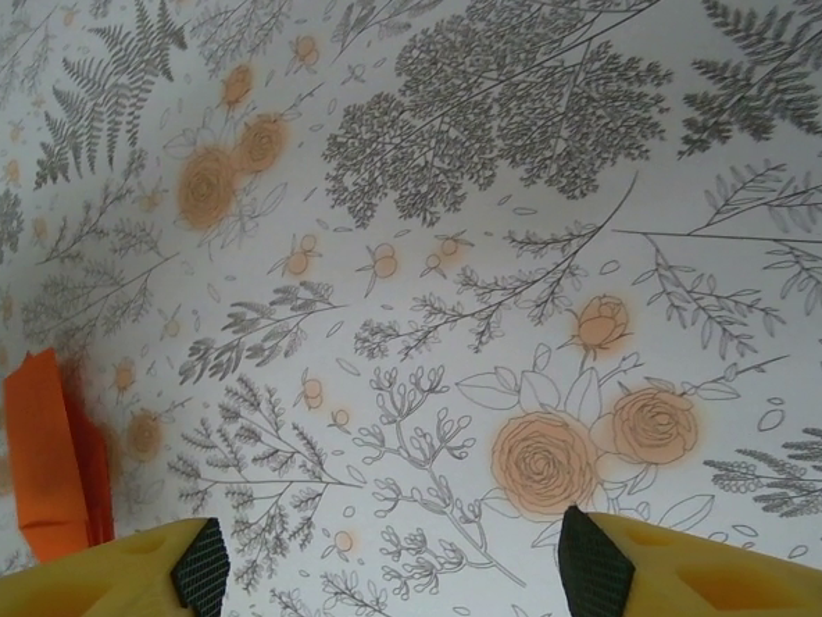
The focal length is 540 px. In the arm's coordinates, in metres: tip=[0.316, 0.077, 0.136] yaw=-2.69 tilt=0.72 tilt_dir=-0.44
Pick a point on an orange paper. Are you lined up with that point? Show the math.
Orange paper: pixel (56, 445)
Where the gripper would land, going straight down: (552, 455)
Offset right in the picture: about -0.284 m
Offset up in the picture: about -0.006 m
Picture right, in the arm's axes = (cos(yaw), sin(yaw)) = (cos(-2.69), sin(-2.69)) = (-0.900, -0.436)
Picture up, in the arm's axes = (-sin(yaw), cos(yaw)) = (0.436, -0.900)
Move = offset right * picture right + offset up * picture up = -0.284 * (-0.900, -0.436) + (-0.006) * (0.436, -0.900) = (0.253, 0.129) m
Target = tip + move = (0.316, 0.077) + (0.253, 0.129) = (0.569, 0.206) m
Distance to move = sqrt(0.253^2 + 0.129^2) = 0.284 m
Lined up (within 0.02 m)? 0.284 >= 0.02, so no
